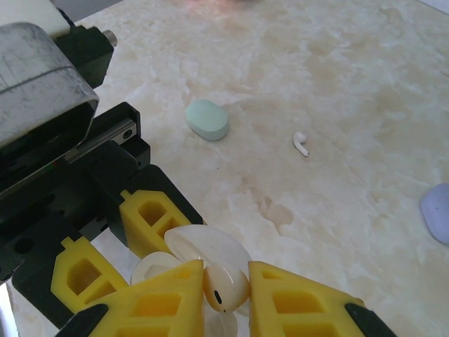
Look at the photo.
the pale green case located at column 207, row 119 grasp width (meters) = 0.061
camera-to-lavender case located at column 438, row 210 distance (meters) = 0.262
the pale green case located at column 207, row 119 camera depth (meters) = 0.341
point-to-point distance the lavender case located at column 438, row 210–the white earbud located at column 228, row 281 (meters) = 0.271
